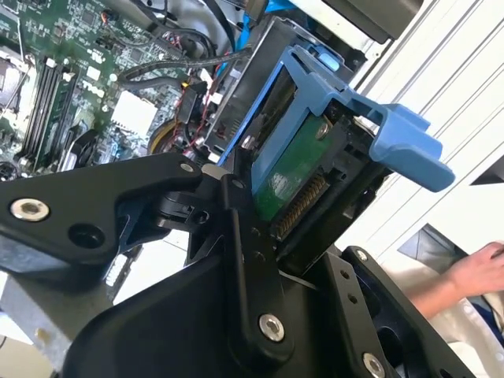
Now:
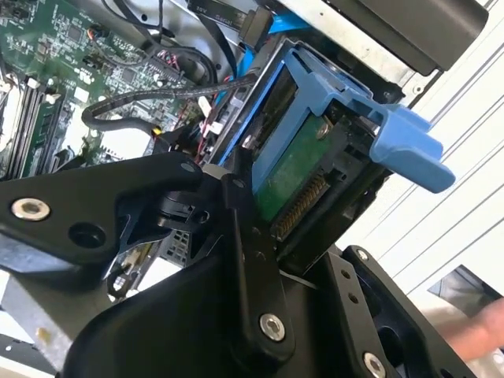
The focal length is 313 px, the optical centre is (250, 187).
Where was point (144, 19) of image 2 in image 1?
[149, 4]
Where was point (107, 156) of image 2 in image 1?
[117, 129]
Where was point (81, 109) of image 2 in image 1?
[93, 86]
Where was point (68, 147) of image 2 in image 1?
[81, 122]
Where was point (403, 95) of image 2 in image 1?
[366, 59]
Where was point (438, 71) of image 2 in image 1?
[390, 40]
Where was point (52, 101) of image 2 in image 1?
[68, 79]
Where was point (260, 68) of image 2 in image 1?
[256, 42]
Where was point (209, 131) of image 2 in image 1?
[211, 102]
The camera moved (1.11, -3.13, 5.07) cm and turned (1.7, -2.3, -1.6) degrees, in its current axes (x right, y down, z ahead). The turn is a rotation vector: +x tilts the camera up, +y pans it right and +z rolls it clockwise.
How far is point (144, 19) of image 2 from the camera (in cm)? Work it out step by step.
In image 1: (149, 4)
Lens distortion: small
Corrected for the turn = (149, 4) rotated by (-1.7, 2.3, 1.6) degrees = (169, 16)
Shift in x = 169 - 144 = 25 px
Pixels from centre = 169 - 250 = -81 px
Depth = (focal length * move right - pixels from centre * move ahead) / shift = (313 * 1.11 - (-81) * 5.07) / 25 = (347.43 - (-410.67)) / 25 = 758.1 / 25 = 30.3 cm
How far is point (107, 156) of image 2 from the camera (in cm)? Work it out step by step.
In image 1: (117, 129)
Lens distortion: small
Corrected for the turn = (117, 129) rotated by (-1.7, 2.3, 1.6) degrees = (134, 136)
Shift in x = 134 - 107 = 27 px
Pixels from centre = 134 - 250 = -116 px
Depth = (focal length * move right - pixels from centre * move ahead) / shift = (313 * 1.11 - (-116) * 5.07) / 27 = (347.43 - (-588.12)) / 27 = 935.55 / 27 = 34.6 cm
